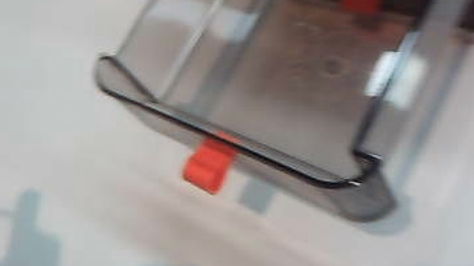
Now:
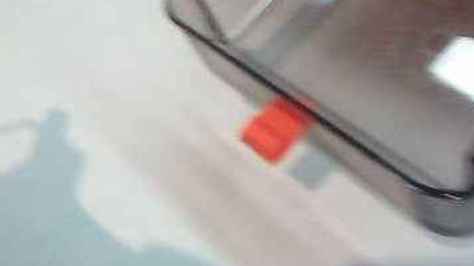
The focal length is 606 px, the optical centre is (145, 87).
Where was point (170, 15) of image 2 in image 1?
[102, 88]
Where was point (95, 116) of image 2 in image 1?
[61, 192]
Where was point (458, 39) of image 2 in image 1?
[348, 60]
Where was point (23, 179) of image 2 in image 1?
[6, 264]
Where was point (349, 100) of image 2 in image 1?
[272, 129]
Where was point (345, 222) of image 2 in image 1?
[290, 232]
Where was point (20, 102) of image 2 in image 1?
out of view
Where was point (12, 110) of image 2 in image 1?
out of view
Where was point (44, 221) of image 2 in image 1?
out of view
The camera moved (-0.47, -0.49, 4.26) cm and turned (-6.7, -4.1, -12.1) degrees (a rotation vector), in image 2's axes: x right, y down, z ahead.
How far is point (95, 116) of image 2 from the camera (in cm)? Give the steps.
Same point in image 1: (61, 192)
Lens distortion: small
Without the rotation = (61, 192) rotated by (6.7, 4.1, 12.1) degrees = (93, 105)
Shift in y = 105 - 116 = -11 px
Pixels from centre = 105 - 87 = 18 px
Depth = (focal length * move down - pixels from centre * move ahead) / shift = (606 * (-0.49) - 18 * 4.26) / (-11) = (-296.94 - 76.68) / (-11) = -373.62 / (-11) = 34.0 cm
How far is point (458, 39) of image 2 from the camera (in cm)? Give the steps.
Same point in image 1: (348, 60)
Lens distortion: small
Without the rotation = (348, 60) rotated by (6.7, 4.1, 12.1) degrees = (408, 37)
Shift in x = 408 - 458 = -50 px
Pixels from centre = 408 - 145 = 263 px
Depth = (focal length * move right - pixels from centre * move ahead) / shift = (606 * (-0.47) - 263 * 4.26) / (-50) = (-284.82 - 1120.38) / (-50) = -1405.2 / (-50) = 28.1 cm
